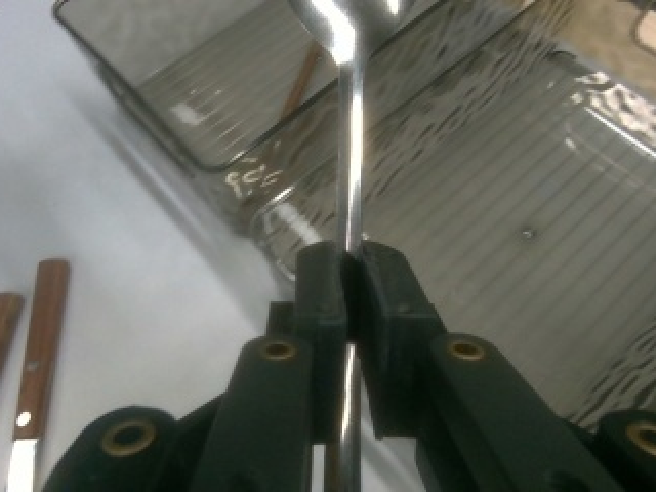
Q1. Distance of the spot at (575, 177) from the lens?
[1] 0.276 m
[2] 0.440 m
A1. 1

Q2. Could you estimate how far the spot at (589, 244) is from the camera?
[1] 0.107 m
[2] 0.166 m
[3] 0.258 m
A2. 3

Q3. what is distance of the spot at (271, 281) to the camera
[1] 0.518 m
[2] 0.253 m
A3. 2

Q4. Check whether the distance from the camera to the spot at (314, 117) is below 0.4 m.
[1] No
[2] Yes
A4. 2

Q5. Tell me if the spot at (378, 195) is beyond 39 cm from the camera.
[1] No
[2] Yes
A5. 1

